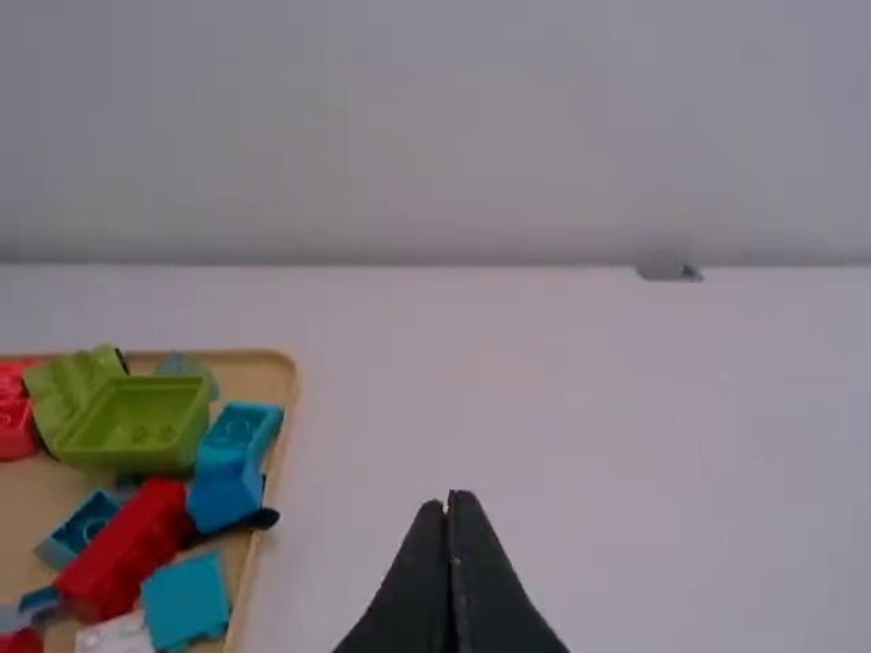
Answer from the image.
Q: How far to the side of the end effector does the long red block at pixel (131, 551) lie?
Options: right: 0.152 m | left: 0.152 m
A: left: 0.152 m
Q: Q: fingertip offset to the teal block at pixel (185, 601) in gripper frame?
Options: right: 0.119 m / down: 0.142 m / forward: 0.090 m | right: 0.119 m / up: 0.142 m / forward: 0.090 m | left: 0.119 m / down: 0.142 m / forward: 0.090 m | left: 0.119 m / up: 0.142 m / forward: 0.090 m
A: left: 0.119 m / down: 0.142 m / forward: 0.090 m
Q: From the jaws, how far left or right is the blue block at pixel (225, 468)?
Options: left: 0.126 m | right: 0.126 m
A: left: 0.126 m
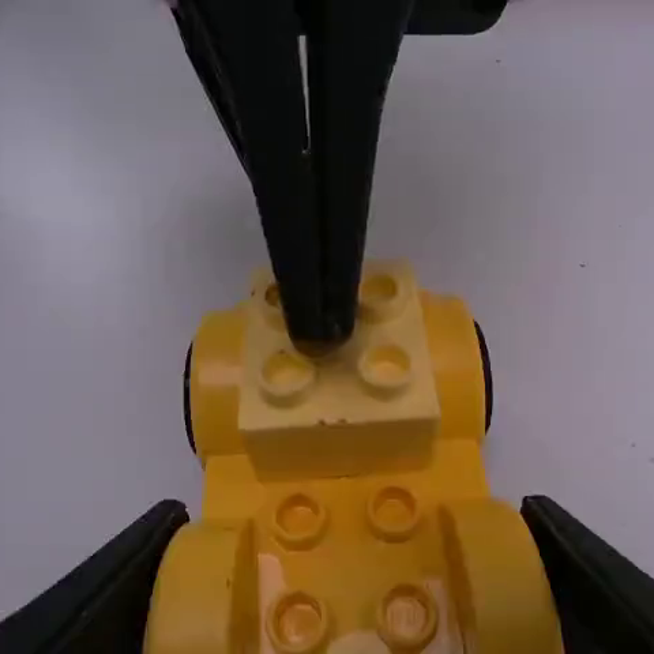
Q: How far to the side of the end effector does the pale-yellow square brick at pixel (338, 412) lie? Report lengths in metres.
A: left: 0.004 m
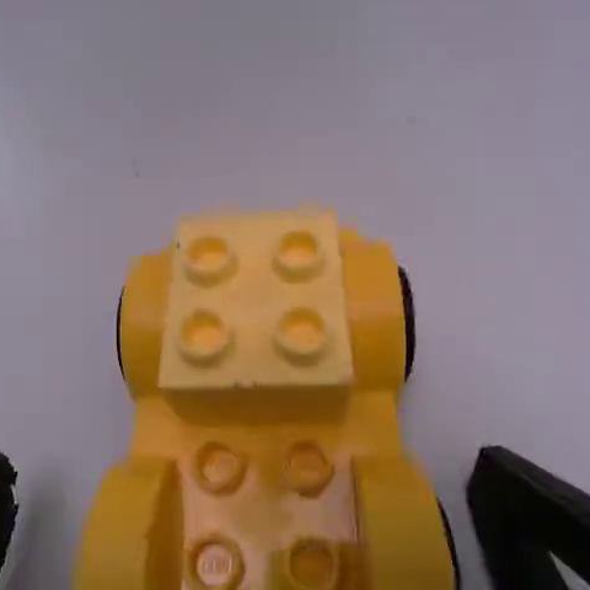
Q: How far to the side of the end effector does the paler yellow block at pixel (251, 301) lie? Report lengths in metres.
A: right: 0.001 m
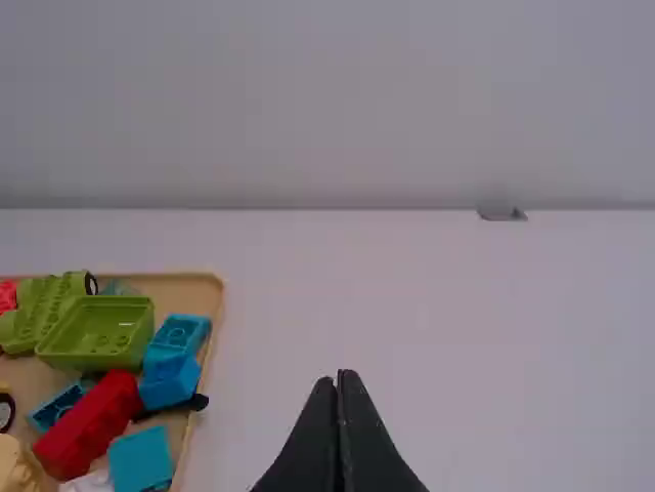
Q: How far to the side of the end effector does the red block at pixel (89, 426) lie?
Options: right: 0.156 m | left: 0.156 m
A: left: 0.156 m
